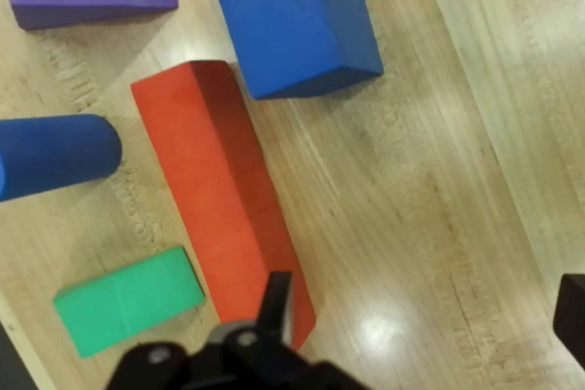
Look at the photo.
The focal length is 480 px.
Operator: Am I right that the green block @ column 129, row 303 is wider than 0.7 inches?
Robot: yes
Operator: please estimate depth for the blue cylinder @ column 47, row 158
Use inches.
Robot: 9.3 inches
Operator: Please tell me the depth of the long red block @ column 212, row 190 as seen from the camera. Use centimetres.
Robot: 23.7 centimetres
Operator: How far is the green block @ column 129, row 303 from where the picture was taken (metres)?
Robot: 0.271 metres
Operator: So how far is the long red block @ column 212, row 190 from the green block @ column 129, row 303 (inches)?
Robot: 3.5 inches
